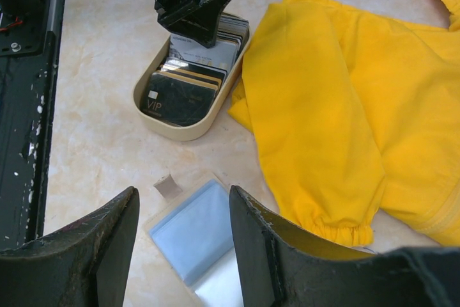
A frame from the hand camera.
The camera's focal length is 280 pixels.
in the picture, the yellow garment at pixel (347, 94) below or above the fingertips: above
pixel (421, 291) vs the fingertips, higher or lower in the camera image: lower
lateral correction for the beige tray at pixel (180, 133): left by 0.9 cm
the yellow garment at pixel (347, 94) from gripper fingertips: 23.4 cm
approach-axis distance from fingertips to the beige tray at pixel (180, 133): 15.3 cm
